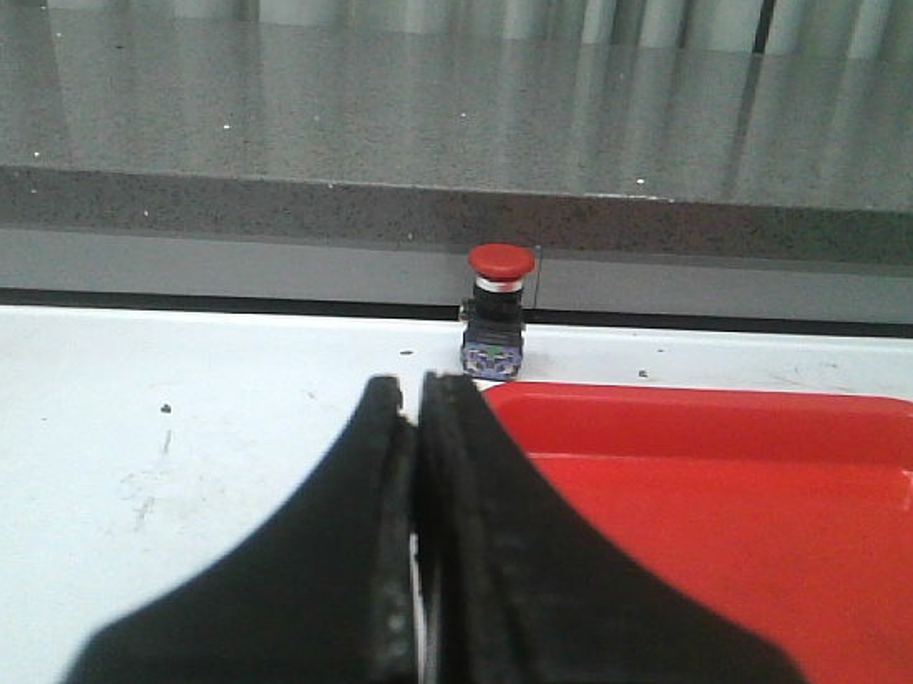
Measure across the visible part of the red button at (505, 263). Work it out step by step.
Physical size: about 3.6 cm
Endpoints: (470, 263), (533, 263)
Size in the image = 533 - 470 = 63 px
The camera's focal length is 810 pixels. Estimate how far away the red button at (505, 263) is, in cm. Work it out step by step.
Distance from the camera = focal length * physical size / size in the image = 810 * 3.6 / 63 = 46.3 cm
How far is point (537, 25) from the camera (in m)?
1.04
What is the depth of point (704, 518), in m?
0.38
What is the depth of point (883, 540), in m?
0.38
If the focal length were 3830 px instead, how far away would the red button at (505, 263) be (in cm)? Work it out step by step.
Distance from the camera = focal length * physical size / size in the image = 3830 * 3.6 / 63 = 218.9 cm
